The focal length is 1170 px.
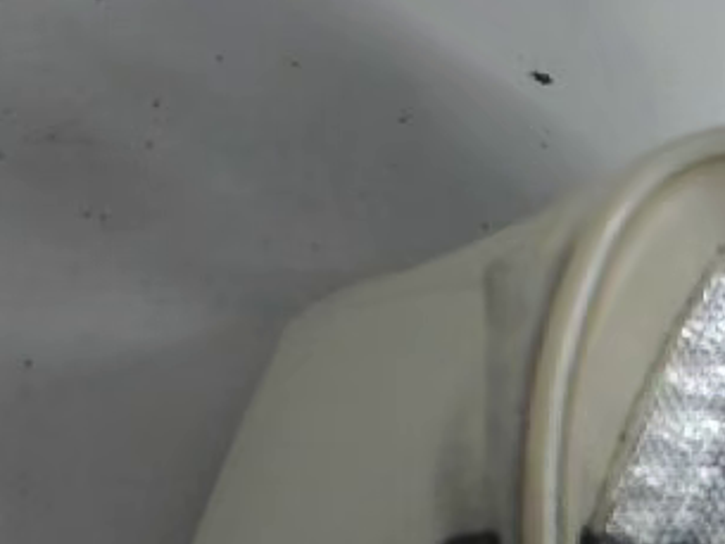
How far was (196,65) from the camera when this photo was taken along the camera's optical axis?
0.254 meters

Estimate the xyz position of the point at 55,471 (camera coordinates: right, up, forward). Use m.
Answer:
(-0.060, -0.040, 0.241)

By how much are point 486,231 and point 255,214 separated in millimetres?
51

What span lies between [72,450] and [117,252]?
0.040 meters

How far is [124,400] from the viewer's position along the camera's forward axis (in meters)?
0.245

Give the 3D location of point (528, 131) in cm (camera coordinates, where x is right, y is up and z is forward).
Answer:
(3.8, 3.2, 26.8)

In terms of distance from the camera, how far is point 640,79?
0.276m

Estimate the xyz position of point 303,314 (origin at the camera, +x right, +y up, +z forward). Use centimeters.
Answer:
(-1.2, -0.9, 24.9)

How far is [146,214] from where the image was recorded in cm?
24.9

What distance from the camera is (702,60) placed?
28.0cm

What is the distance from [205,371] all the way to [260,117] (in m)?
0.055

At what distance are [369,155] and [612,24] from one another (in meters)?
0.068

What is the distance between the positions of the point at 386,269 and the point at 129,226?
2.11 inches

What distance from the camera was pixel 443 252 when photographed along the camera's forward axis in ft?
0.854

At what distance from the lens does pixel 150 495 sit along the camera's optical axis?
24.4 cm

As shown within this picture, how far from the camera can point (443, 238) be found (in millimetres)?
261

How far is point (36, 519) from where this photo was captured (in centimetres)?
23.9

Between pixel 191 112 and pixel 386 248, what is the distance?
49mm
